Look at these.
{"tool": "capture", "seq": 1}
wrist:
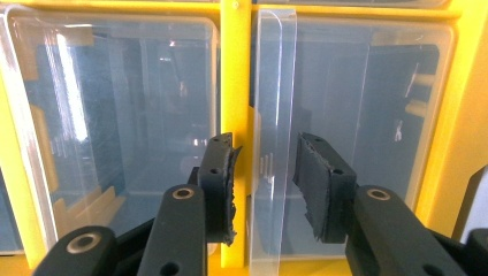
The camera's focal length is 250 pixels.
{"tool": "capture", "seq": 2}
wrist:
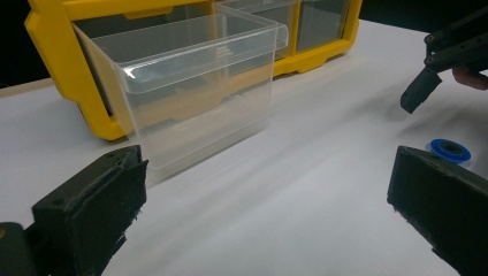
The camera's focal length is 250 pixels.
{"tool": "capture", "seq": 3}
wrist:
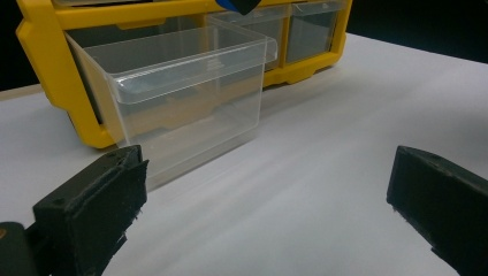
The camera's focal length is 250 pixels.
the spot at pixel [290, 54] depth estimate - 14 inches
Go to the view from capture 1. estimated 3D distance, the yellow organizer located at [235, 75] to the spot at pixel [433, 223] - 5 inches
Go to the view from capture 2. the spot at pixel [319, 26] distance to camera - 14 inches
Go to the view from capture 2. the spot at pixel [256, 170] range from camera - 8 inches
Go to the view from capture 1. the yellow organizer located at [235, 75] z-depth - 4 inches
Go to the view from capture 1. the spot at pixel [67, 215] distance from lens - 4 inches
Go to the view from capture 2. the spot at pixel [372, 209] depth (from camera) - 7 inches
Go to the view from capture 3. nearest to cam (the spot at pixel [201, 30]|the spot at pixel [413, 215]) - the spot at pixel [413, 215]
